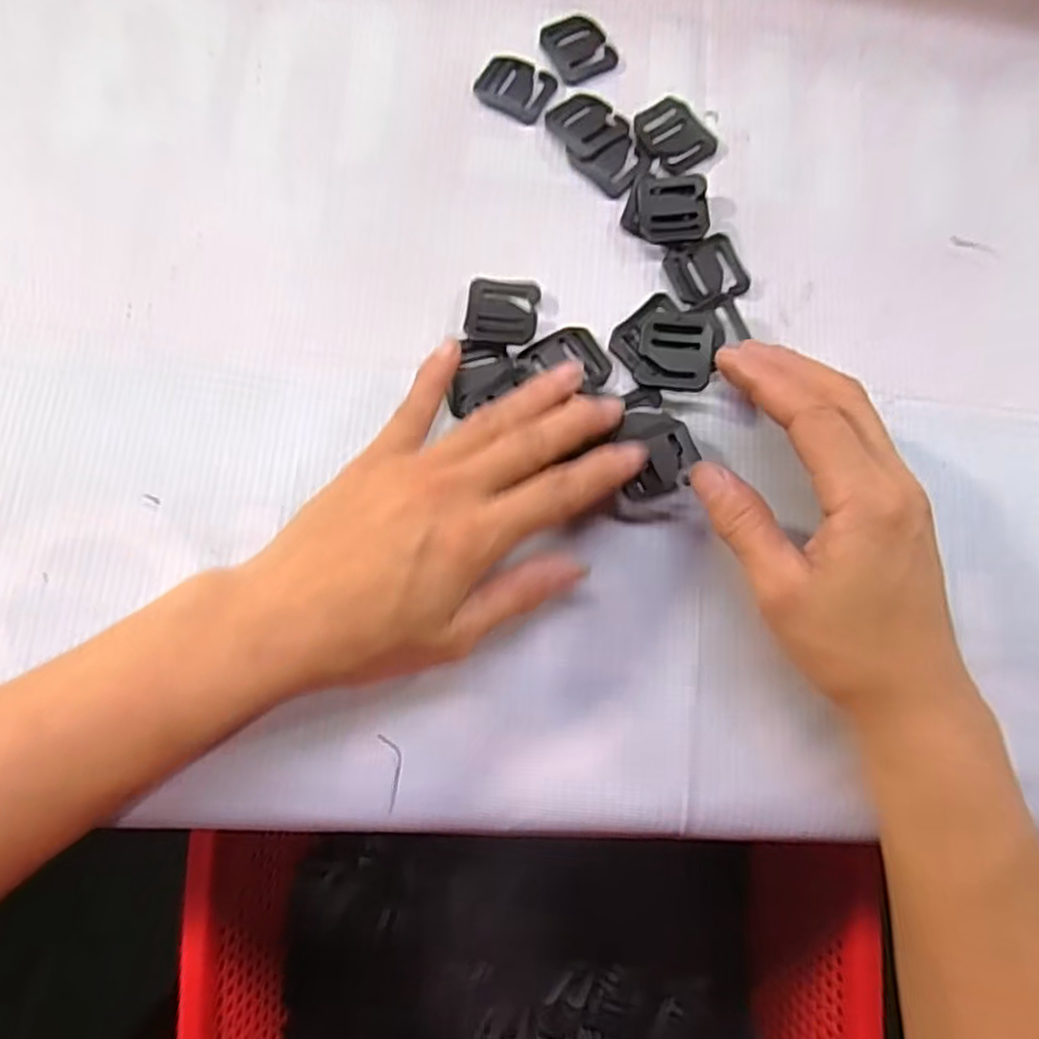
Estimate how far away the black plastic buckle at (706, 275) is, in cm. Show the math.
Edges: (673, 290), (741, 260)
Physical size ~ 3.3 cm
Apparent size = sqrt((741 - 673)**2 + (290 - 260)**2) = 74 px
Focal length ~ 720 px
Distance = focal length * physical size / apparent size = 720 * 3.3 / 74 = 32.1 cm
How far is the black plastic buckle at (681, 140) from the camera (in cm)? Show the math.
Edges: (647, 108), (698, 165)
Physical size ~ 3.6 cm
Apparent size = sqrt((698 - 647)**2 + (165 - 108)**2) = 76 px
Distance = focal length * physical size / apparent size = 720 * 3.6 / 76 = 34.1 cm
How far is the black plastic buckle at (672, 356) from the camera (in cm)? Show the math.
Edges: (676, 312), (676, 391)
Physical size ~ 3.3 cm
Apparent size = 391 - 312 = 79 px
Distance = focal length * physical size / apparent size = 720 * 3.3 / 79 = 30.1 cm
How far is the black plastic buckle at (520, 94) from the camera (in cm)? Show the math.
Edges: (482, 70), (547, 105)
Physical size ~ 3.5 cm
Apparent size = sqrt((547 - 482)**2 + (105 - 70)**2) = 74 px
Distance = focal length * physical size / apparent size = 720 * 3.5 / 74 = 34.1 cm
